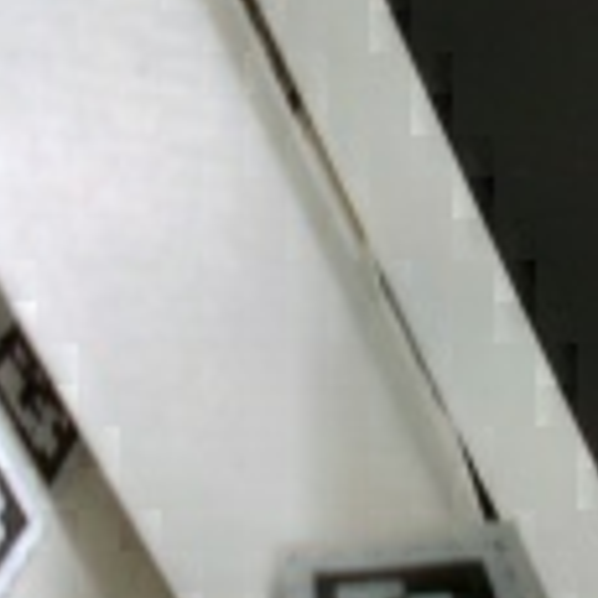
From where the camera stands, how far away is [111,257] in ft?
0.35

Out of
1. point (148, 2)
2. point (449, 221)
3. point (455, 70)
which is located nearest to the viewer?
point (148, 2)

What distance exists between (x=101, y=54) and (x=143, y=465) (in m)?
0.03

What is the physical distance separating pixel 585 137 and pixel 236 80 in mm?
121

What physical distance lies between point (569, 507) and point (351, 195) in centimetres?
6.2

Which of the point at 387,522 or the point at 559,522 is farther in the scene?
the point at 559,522

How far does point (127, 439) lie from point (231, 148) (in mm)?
25

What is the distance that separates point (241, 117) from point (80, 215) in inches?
0.84

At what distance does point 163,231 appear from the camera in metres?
0.11

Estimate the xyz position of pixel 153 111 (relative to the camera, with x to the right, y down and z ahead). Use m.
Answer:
(-0.018, -0.013, 0.104)

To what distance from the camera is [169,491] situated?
0.358ft

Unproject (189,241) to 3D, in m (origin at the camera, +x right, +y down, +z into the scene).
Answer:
(-0.014, -0.004, 0.106)

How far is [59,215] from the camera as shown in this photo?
0.349 feet

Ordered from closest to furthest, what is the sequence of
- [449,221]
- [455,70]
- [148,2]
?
[148,2] → [449,221] → [455,70]

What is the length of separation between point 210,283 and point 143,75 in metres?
0.02

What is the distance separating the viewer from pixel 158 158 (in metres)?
0.10

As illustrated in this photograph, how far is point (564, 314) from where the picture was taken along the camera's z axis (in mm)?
201

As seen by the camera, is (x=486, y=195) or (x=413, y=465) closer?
(x=413, y=465)

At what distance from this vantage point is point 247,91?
0.10 m

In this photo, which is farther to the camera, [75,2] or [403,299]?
[403,299]

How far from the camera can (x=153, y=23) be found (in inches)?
4.06

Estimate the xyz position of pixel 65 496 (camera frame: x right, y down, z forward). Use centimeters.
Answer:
(-5.3, 2.5, 19.3)

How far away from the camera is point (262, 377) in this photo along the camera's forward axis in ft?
0.35
